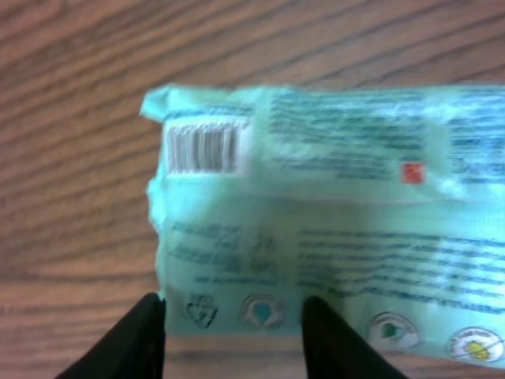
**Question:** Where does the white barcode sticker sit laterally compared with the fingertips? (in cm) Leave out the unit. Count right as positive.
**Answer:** -1.1

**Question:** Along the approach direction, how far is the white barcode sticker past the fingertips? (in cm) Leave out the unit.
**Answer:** 2.7

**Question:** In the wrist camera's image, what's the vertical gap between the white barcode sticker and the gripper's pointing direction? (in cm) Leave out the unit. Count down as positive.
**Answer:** -4.0

